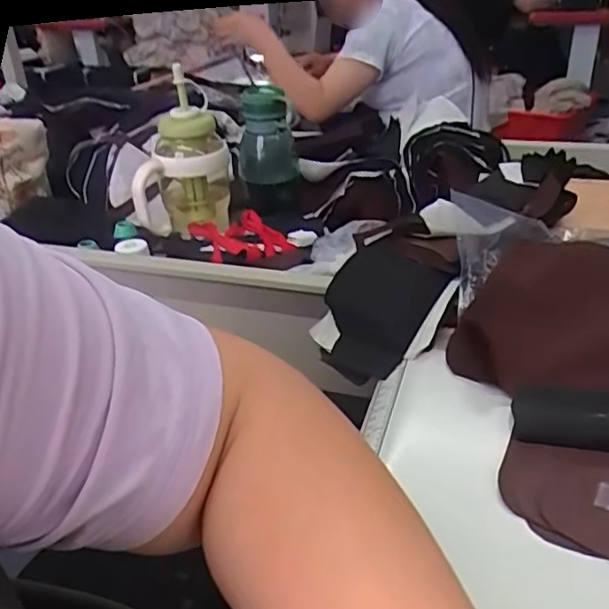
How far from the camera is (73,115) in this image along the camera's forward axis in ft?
3.86

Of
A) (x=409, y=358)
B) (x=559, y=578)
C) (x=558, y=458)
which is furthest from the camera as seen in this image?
(x=409, y=358)

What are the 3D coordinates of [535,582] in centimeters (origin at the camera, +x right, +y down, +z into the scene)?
(12.4, 14.9, 32.3)

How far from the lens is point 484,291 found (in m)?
0.53

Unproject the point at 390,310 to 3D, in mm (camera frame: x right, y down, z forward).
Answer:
(75, 5, 521)

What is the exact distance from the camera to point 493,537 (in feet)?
1.15

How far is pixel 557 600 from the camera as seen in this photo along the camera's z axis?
31.3 centimetres

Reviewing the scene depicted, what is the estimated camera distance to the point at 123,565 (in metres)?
0.69

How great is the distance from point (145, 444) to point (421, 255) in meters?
0.37

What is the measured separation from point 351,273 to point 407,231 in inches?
2.78

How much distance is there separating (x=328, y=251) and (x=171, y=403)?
1.443ft

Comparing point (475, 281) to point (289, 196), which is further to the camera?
point (289, 196)

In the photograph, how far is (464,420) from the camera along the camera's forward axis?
0.44 m

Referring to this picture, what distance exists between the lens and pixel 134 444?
248 mm

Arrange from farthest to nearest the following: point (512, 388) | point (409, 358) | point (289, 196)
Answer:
point (289, 196)
point (409, 358)
point (512, 388)

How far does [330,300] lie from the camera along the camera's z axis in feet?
1.89

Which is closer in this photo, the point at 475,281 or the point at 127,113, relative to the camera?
the point at 475,281

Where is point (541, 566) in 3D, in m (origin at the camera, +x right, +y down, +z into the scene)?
(0.131, 0.144, 0.332)

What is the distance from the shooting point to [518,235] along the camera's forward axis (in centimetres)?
58.7

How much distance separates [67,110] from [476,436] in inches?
41.25

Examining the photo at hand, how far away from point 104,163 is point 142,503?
2.669 ft

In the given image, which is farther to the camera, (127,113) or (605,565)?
(127,113)

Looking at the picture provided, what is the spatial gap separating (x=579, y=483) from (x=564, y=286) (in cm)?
19.9
